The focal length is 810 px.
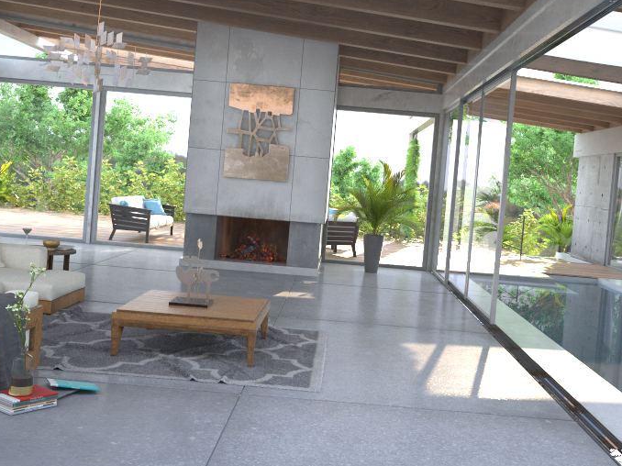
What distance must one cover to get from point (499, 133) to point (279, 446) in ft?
18.7

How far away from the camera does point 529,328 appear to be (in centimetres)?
864

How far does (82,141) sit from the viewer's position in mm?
13942

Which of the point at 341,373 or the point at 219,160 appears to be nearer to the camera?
the point at 341,373

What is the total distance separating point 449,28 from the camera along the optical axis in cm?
971

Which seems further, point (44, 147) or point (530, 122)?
point (530, 122)

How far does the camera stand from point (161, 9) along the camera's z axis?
11010mm

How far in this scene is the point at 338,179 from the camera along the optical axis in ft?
45.3

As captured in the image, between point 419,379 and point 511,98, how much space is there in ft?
12.4

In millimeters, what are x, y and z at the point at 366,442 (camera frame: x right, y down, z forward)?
(304, 1141, 4459)

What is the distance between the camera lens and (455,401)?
5453 millimetres

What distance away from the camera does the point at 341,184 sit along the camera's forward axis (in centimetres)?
1382

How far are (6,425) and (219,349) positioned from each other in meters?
2.31

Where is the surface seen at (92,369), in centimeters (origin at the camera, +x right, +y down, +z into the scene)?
(-147, 91, 557)

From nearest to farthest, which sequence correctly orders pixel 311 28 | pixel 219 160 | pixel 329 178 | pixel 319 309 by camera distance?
pixel 319 309 < pixel 311 28 < pixel 219 160 < pixel 329 178

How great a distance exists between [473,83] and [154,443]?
734 centimetres

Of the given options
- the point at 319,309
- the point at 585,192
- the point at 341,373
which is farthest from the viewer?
the point at 585,192

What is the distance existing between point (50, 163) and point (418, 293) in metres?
6.94

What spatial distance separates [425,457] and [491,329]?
4249 mm

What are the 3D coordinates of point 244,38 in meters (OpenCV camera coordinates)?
(-0.95, -2.79, 11.59)

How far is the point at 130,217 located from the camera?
14.0 metres

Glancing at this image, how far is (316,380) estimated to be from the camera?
18.7 feet

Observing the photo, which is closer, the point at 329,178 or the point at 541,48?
the point at 541,48
